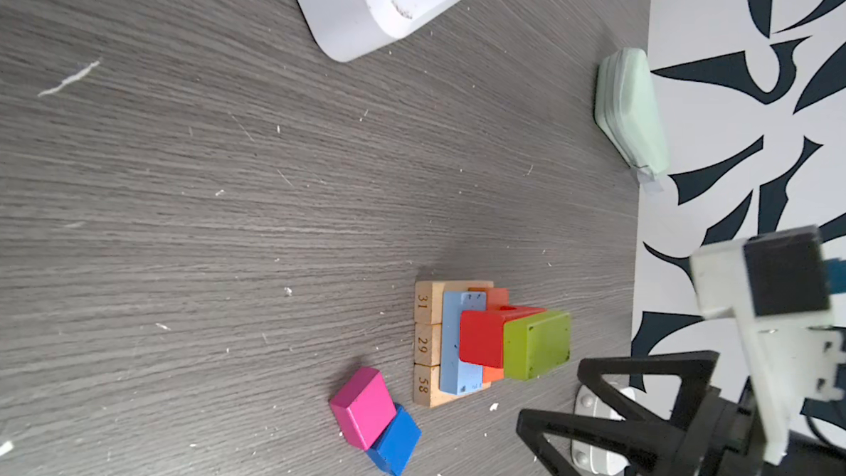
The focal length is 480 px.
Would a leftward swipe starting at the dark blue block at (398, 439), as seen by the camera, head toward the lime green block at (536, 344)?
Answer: no
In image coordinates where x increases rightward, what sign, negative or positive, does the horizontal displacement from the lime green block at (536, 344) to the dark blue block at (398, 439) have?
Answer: negative
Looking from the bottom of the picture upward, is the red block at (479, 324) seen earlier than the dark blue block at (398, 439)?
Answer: no
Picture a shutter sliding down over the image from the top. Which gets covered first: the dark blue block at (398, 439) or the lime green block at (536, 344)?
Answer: the lime green block
